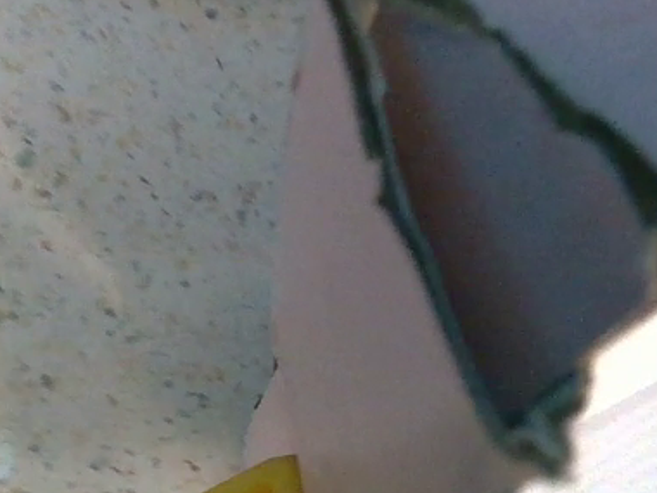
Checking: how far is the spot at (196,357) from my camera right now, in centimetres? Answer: It's about 16.3 cm away.
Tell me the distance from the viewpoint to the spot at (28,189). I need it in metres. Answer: It's roughly 0.162 m from the lens.
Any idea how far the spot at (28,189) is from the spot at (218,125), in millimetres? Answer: Around 50 mm, point to point.
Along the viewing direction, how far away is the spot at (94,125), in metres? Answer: It's about 0.169 m away.
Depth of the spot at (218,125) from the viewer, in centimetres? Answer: Depth: 17.7 cm.
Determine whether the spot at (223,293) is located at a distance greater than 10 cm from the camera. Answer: yep
